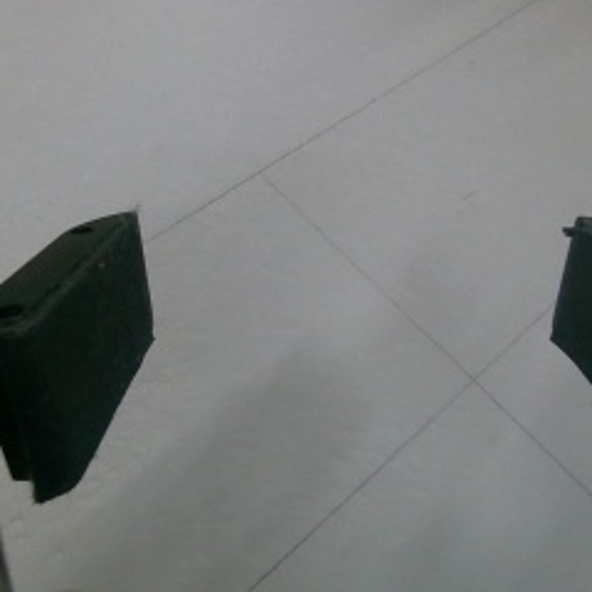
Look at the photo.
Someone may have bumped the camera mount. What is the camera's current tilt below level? 62 degrees.
